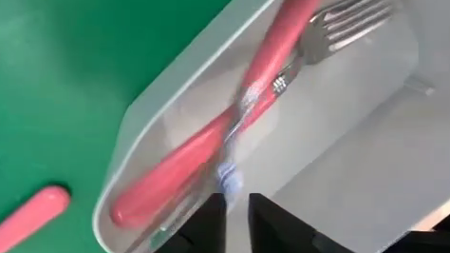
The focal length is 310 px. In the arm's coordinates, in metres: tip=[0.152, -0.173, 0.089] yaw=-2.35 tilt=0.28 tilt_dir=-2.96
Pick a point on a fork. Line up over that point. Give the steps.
Fork: at (344, 22)
Where the gripper would land: (192, 118)
Gap right in the image ~ 0.089 m
Gap up in the image ~ 0.051 m
Image right, in the arm's axes = (cos(yaw), sin(yaw)) = (cos(-2.35), sin(-2.35)) = (-0.703, -0.711)
Image up, in the arm's axes = (-sin(yaw), cos(yaw)) = (0.711, -0.703)
Move = gap right * image right + gap up * image up = 0.089 * (-0.703, -0.711) + 0.051 * (0.711, -0.703) = (-0.026, -0.099) m
Target = tip + move = (0.152, -0.173) + (-0.026, -0.099) = (0.126, -0.272) m
Length of the move = sqrt((-0.026)**2 + (-0.099)**2) = 0.102 m
Lined up to begin with (within 0.02 m)? 0.102 >= 0.02, so no
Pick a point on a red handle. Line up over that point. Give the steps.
Red handle: at (45, 206)
Where the gripper would land: (192, 118)
Gap right in the image ~ -0.093 m
Gap up in the image ~ -0.047 m
Image right, in the arm's axes = (cos(yaw), sin(yaw)) = (cos(-2.35), sin(-2.35)) = (-0.703, -0.711)
Image up, in the arm's axes = (-sin(yaw), cos(yaw)) = (0.711, -0.703)
Move = gap right * image right + gap up * image up = -0.093 * (-0.703, -0.711) + (-0.047) * (0.711, -0.703) = (0.032, 0.099) m
Target = tip + move = (0.152, -0.173) + (0.032, 0.099) = (0.184, -0.074) m
Length of the move = sqrt(0.032**2 + 0.099**2) = 0.104 m
Lined up to begin with (within 0.02 m)? 0.104 >= 0.02, so no
